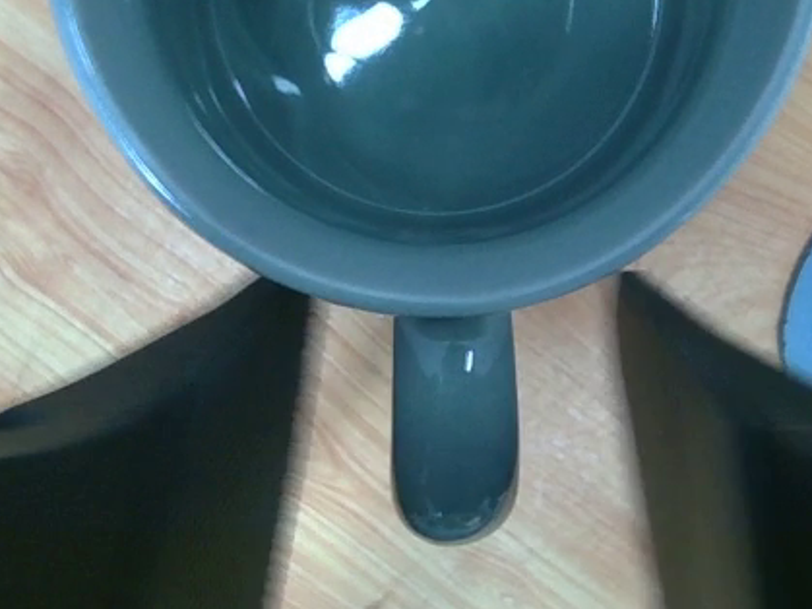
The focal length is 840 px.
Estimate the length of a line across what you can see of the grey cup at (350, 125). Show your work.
Real size ≈ 7.5 cm
Endpoints: (105, 125), (766, 125)
Apparent size = 766 - 105 = 661 px
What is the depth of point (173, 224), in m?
0.194
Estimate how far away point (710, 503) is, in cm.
8.8
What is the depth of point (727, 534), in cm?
8.2
